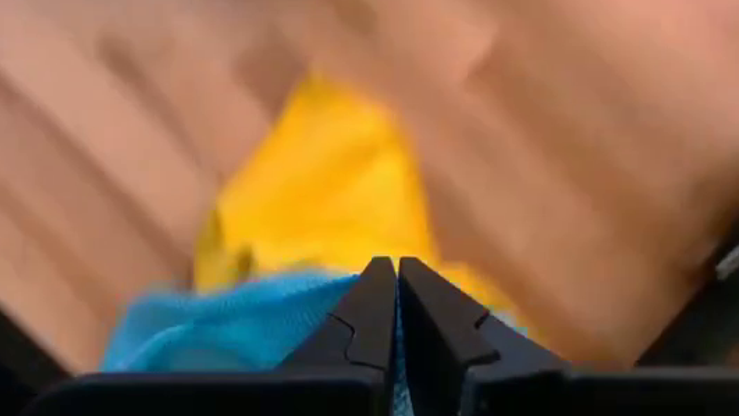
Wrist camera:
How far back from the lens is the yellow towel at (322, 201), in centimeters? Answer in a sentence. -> In this image, the depth of the yellow towel at (322, 201) is roughly 25 centimeters.
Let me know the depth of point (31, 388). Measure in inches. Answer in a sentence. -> The camera sees point (31, 388) at a depth of 10 inches.
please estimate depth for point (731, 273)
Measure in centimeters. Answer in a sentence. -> From the viewpoint of this photo, point (731, 273) is 29 centimeters away.
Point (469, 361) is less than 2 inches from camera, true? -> no
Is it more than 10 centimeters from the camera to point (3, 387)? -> yes
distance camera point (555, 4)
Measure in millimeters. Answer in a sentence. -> The depth of point (555, 4) is 279 millimeters.
